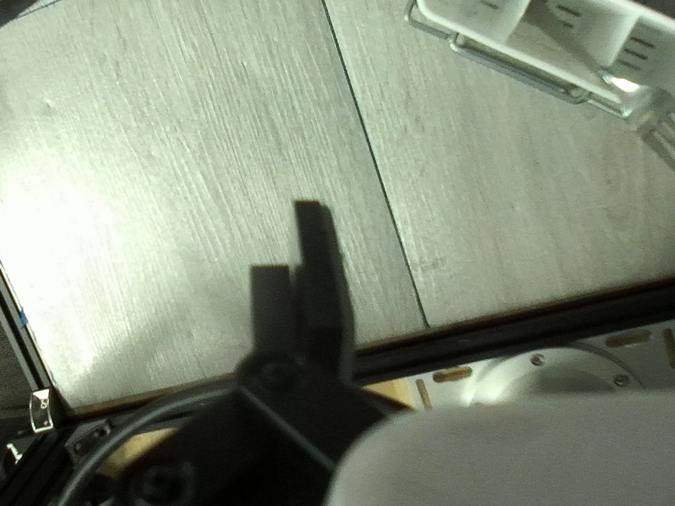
Question: Work out how far the surface at (184, 408) is from the camera's viewpoint. Give it in cm. Round it. Spell it out.
Answer: Sixty centimetres.

Question: Can you tell how far the surface at (113, 1) is from the camera? Give it in cm. Round it. Spell it out.
Answer: Fifty centimetres.

Question: Compared to the surface at (453, 440), how much farther from the lens is the surface at (590, 380)? Give it in cm. Round it. Spell it out.
Answer: Forty-six centimetres.

Question: Give an estimate of the distance between the surface at (240, 456) and the surface at (187, 9). Give it in cm. Round it. Spell it out.
Answer: Forty-five centimetres.

Question: Compare the depth of the surface at (187, 9) and the surface at (240, 456). Which is farther?
Answer: The surface at (187, 9).

Question: From where this photo was taken, how far away is the surface at (661, 232)? Give it in cm. Round it. Spell it out.
Answer: Fifty-three centimetres.

Question: How far from the surface at (590, 380) is the surface at (113, 1)? Give it in cm. Round it. Spell it out.
Answer: Forty-one centimetres.

